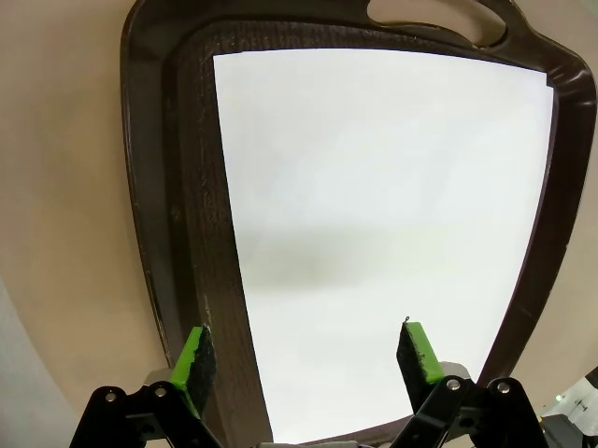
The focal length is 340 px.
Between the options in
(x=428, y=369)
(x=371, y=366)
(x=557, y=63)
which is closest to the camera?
(x=428, y=369)

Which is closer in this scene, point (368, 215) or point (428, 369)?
point (428, 369)

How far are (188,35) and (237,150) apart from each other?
57mm

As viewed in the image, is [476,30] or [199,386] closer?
[199,386]

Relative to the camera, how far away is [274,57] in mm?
135

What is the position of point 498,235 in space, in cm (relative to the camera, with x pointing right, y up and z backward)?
(14.3, -0.6, -20.7)

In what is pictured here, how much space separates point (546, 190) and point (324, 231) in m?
0.177

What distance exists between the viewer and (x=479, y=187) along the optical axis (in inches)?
7.34

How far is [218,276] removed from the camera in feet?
0.569

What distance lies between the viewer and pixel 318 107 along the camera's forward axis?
5.84 inches

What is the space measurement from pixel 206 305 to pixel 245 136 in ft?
0.307

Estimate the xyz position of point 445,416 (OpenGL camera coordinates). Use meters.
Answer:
(0.040, -0.051, -0.074)

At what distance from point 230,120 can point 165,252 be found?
0.068 metres

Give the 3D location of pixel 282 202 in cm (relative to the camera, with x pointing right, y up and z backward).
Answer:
(-0.6, 1.2, -16.4)

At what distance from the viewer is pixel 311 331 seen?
0.661ft

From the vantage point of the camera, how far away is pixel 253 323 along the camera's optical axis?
0.189 m

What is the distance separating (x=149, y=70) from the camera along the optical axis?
0.116 m

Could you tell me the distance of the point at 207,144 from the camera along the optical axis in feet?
0.476

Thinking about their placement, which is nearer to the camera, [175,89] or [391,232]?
[175,89]

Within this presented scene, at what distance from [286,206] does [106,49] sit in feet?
0.383

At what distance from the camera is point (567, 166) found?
0.613 feet

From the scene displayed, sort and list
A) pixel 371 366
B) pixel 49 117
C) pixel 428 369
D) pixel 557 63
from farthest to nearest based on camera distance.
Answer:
pixel 371 366 → pixel 557 63 → pixel 49 117 → pixel 428 369

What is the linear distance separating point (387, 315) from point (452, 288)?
0.052m
